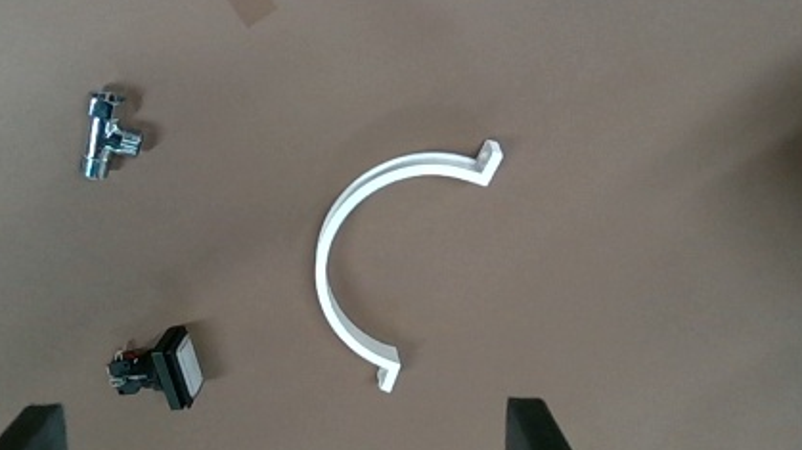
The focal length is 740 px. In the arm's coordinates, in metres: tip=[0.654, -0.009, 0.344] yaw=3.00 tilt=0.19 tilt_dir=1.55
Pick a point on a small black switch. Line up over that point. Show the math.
Small black switch: pixel (157, 368)
Going straight down, the gripper lands at: (308, 83)
Offset right in the image ≈ -0.110 m
Offset up in the image ≈ -0.192 m
Image right, in the arm's axes = (cos(yaw), sin(yaw)) = (cos(3.00), sin(3.00)) = (-0.990, 0.141)
Image up, in the arm's axes = (-sin(yaw), cos(yaw)) = (-0.141, -0.990)
Move = offset right × image right + offset up × image up = -0.110 × (-0.990, 0.141) + (-0.192) × (-0.141, -0.990) = (0.136, 0.175) m
New position = tip + move = (0.654, -0.009) + (0.136, 0.175) = (0.790, 0.166) m
Distance to move = √(0.136² + 0.175²) = 0.222 m
Lined up before moving (within 0.02 m)? 0.222 ≥ 0.02, so no
